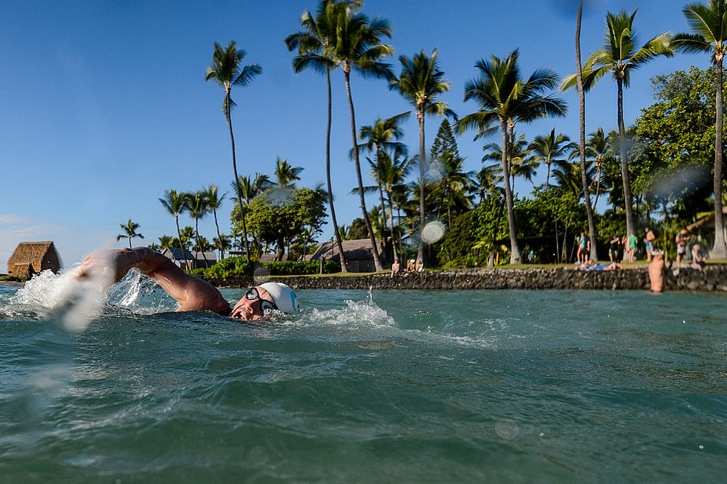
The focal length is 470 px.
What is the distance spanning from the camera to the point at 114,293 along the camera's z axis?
610 centimetres

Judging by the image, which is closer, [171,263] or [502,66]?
[171,263]

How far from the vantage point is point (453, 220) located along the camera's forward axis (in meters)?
34.3

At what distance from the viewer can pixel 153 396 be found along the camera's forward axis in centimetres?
205

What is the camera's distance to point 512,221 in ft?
74.8

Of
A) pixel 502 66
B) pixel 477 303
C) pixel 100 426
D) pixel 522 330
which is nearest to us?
pixel 100 426

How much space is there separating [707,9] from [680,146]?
8.46m

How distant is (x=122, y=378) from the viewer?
2.36 meters

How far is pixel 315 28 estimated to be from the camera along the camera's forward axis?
25.6 meters

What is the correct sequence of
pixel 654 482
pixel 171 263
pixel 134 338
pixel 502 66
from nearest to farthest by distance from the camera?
pixel 654 482, pixel 134 338, pixel 171 263, pixel 502 66

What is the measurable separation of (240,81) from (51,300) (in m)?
29.2

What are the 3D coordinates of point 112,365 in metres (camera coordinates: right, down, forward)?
(-1.41, 0.69, 2.62)

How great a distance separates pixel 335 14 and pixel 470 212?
14793mm

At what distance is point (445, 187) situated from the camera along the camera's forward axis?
116 ft

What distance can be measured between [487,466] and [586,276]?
17050 millimetres

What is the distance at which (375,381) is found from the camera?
248cm

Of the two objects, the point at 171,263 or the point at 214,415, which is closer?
the point at 214,415

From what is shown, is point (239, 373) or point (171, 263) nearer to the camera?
point (239, 373)

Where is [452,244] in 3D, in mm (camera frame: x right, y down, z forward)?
(5994, 136, 31575)

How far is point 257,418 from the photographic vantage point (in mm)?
1802

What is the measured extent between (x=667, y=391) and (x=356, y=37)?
24734mm

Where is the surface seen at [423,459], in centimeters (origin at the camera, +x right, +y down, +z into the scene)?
(19, 70, 151)

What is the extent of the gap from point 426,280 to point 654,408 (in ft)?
59.4
